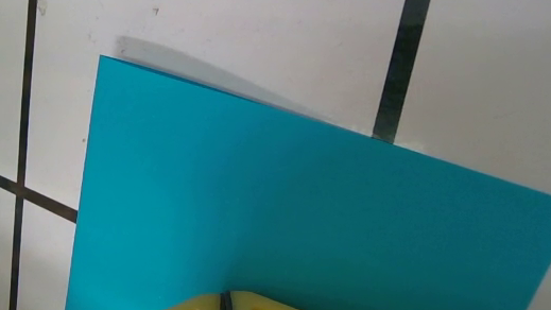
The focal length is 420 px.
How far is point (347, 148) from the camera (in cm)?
7.6
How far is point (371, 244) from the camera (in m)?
0.075
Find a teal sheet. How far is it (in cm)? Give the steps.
Location: (214, 190)
Opposite edges: (81, 202), (543, 273)
Span in pixels = sqrt((543 - 81)**2 + (273 - 202)**2) = 467 px
True span ~ 9.9 cm
Depth = focal length * true span / span in pixels = 420 * 9.9 / 467 = 8.9 cm
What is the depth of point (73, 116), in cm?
11.4
